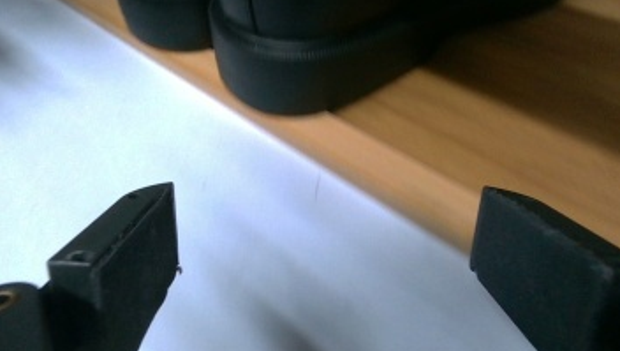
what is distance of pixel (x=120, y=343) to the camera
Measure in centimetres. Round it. 6 centimetres
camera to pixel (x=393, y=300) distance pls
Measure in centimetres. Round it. 13 centimetres
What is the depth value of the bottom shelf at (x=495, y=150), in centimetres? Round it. 17 centimetres
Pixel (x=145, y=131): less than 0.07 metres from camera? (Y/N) N
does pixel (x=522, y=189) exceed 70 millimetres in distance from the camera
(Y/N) Y
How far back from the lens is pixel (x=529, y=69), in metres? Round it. 0.19 metres
